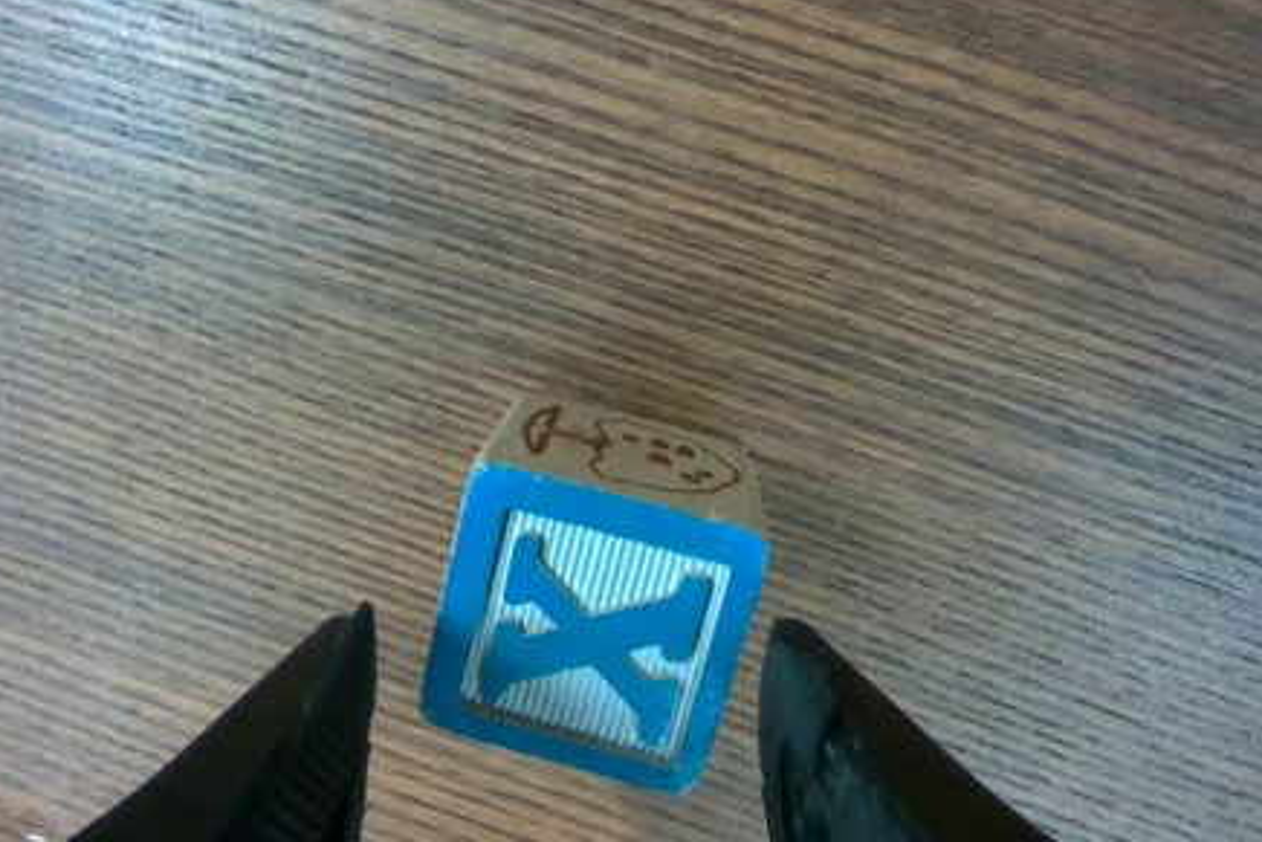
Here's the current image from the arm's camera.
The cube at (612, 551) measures 2.7 cm across.
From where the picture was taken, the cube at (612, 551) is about 8.3 cm away.
